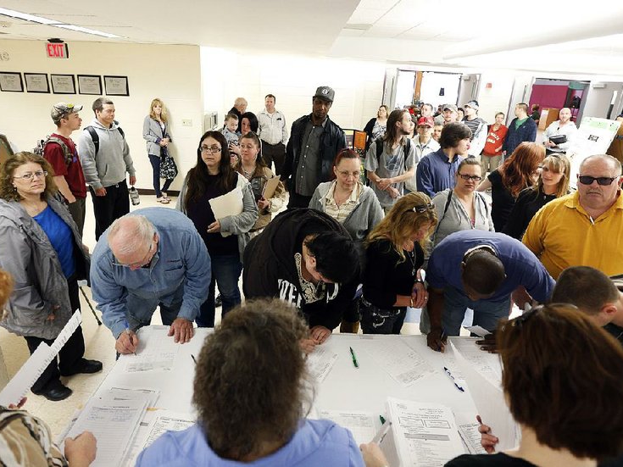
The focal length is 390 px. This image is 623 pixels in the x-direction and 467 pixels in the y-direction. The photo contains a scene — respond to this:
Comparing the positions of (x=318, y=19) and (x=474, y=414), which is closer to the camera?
(x=474, y=414)

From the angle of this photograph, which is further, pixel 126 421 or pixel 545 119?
pixel 545 119

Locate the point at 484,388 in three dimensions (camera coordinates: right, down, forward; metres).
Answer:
(0.57, 0.51, 1.28)

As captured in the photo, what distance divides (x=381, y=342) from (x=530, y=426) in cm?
107

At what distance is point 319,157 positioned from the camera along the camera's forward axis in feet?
13.0

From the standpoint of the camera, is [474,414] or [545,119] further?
[545,119]

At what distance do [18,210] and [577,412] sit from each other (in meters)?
2.43

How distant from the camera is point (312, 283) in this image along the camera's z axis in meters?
1.81

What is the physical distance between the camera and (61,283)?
2214 millimetres

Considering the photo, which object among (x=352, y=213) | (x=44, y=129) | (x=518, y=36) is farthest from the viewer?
(x=44, y=129)

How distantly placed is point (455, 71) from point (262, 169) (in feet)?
25.4

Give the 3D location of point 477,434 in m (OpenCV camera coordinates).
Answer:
(0.59, 0.71, 1.38)

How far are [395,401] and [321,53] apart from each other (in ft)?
22.5

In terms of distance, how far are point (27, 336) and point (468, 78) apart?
10.1m

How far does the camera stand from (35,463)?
0.88 m

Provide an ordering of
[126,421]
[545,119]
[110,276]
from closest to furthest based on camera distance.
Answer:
[126,421] → [110,276] → [545,119]

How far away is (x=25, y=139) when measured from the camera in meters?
6.36

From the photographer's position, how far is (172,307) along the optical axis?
2202 millimetres

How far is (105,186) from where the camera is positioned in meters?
4.10

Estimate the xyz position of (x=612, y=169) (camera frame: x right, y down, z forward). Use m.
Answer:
(1.58, -0.34, 2.04)

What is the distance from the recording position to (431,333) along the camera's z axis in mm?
1881

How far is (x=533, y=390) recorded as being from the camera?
81 centimetres

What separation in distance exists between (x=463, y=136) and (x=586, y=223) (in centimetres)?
136
